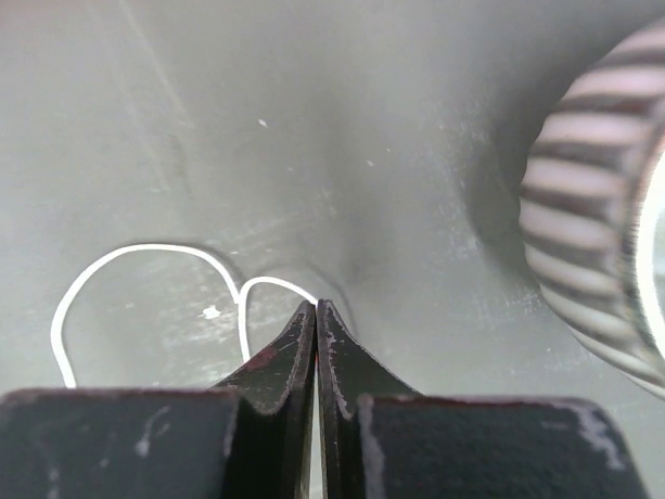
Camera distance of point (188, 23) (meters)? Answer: 0.159 meters
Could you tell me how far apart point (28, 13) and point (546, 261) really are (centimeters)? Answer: 21.3 centimeters
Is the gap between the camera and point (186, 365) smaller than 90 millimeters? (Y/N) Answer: N
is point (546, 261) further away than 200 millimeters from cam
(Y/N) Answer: N
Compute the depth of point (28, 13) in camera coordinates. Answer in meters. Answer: 0.170 meters
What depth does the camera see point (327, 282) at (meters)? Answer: 0.170 meters
